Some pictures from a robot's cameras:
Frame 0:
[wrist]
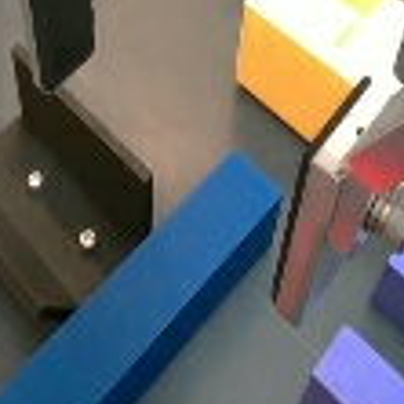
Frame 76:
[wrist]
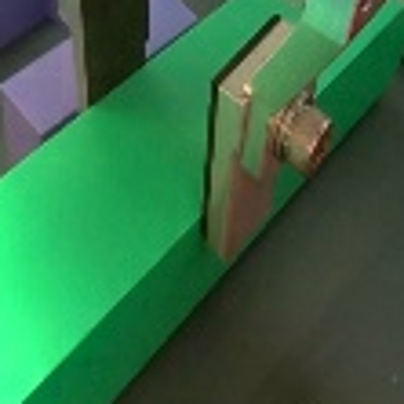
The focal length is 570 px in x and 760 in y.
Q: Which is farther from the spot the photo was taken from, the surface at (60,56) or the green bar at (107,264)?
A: the surface at (60,56)
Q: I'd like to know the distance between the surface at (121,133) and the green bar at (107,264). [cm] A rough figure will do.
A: 3cm
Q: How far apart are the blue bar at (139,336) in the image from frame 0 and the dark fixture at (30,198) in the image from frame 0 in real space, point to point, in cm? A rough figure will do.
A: 12cm
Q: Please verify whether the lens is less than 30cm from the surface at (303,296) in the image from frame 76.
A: yes
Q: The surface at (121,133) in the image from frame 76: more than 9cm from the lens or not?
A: yes
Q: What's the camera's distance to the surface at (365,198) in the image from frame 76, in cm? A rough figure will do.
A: 21cm
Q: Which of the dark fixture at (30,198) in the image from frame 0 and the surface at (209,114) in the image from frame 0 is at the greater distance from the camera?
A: the surface at (209,114) in the image from frame 0
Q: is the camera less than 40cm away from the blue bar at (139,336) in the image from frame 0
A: yes
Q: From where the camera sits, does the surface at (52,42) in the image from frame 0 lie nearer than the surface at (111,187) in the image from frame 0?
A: yes
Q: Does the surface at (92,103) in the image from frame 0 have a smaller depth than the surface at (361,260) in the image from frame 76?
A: no
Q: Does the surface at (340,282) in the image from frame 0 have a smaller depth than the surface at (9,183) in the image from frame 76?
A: no
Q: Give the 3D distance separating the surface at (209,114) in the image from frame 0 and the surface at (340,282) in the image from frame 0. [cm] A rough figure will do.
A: 13cm
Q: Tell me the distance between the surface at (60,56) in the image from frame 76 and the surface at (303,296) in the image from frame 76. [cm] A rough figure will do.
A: 10cm
